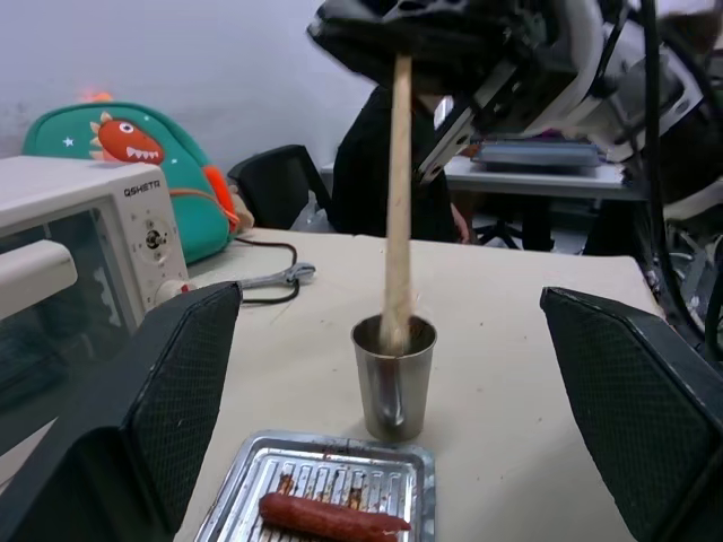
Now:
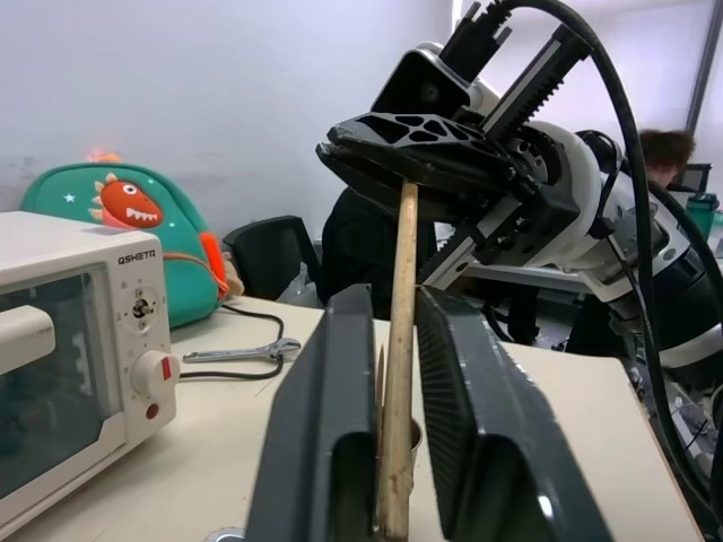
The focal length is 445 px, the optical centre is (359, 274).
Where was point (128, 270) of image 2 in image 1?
[135, 202]
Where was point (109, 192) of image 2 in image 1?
[106, 132]
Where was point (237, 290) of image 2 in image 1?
[248, 223]
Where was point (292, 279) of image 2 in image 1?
[301, 208]
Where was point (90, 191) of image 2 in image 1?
[88, 133]
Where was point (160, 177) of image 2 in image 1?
[156, 113]
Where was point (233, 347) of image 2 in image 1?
[250, 276]
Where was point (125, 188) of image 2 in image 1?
[122, 126]
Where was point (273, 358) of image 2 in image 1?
[290, 282]
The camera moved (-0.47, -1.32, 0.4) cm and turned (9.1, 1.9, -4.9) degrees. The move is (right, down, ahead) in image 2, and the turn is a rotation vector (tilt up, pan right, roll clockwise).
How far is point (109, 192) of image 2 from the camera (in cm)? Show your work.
In image 1: (106, 132)
Lens distortion: small
Without the rotation = (106, 132) rotated by (-9.1, -1.9, 4.9) degrees = (107, 184)
Parallax in y = 184 - 192 = -8 px, too small to triangulate
Depth by eye ≈ 59.5 cm
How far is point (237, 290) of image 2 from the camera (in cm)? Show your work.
In image 1: (248, 223)
Lens distortion: small
Without the rotation = (248, 223) rotated by (-9.1, -1.9, 4.9) degrees = (235, 284)
Parallax in y = 284 - 290 = -6 px, too small to triangulate
Depth by eye ≈ 74.7 cm
